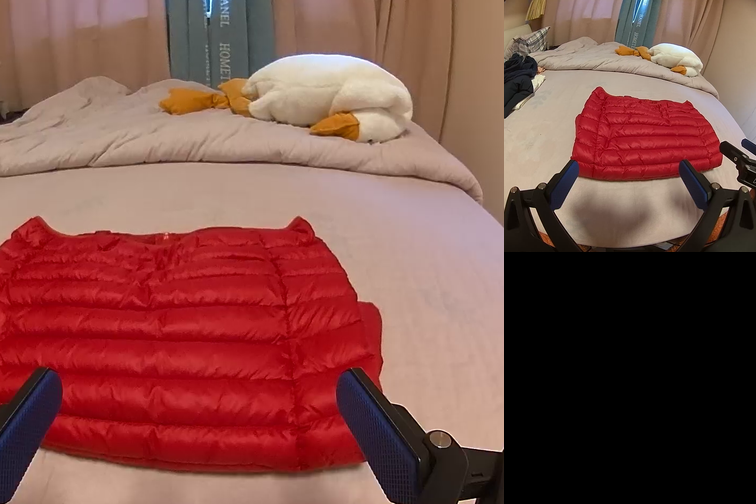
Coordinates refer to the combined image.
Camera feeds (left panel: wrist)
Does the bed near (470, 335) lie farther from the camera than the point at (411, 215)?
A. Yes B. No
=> B
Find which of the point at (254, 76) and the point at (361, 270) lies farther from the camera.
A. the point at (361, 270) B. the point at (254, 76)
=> B
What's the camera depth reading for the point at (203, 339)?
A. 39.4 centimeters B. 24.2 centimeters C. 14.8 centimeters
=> B
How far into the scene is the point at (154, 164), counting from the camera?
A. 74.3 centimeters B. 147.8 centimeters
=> A
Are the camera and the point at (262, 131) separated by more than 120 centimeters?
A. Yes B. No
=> B
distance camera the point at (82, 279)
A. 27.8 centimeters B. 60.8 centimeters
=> A
